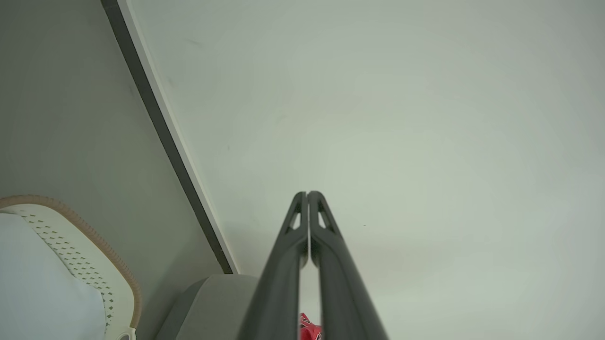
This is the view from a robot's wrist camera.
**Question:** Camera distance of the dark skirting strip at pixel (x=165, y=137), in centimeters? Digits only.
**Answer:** 66.7

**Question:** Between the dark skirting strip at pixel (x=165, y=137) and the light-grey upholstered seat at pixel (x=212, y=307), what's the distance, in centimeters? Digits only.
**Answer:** 49.6

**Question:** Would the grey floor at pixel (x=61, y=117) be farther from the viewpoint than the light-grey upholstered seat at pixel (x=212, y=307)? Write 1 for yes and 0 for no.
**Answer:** 0

